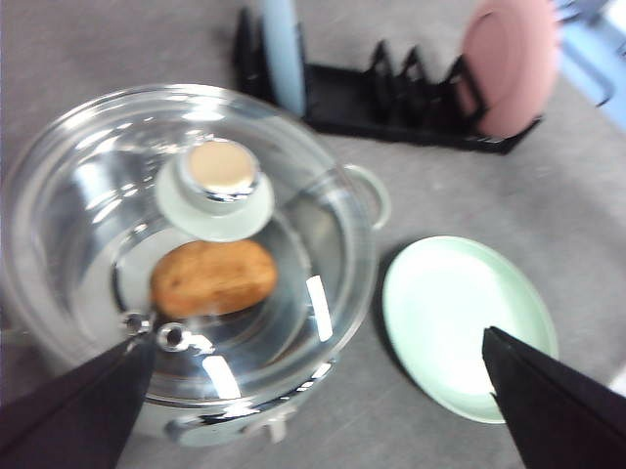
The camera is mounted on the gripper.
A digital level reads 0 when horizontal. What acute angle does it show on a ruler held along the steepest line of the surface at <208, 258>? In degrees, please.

7

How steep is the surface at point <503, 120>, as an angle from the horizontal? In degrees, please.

72

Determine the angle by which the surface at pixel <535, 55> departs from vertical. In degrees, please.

24

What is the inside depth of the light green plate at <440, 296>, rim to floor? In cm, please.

2.3

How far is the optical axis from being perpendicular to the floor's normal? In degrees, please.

55

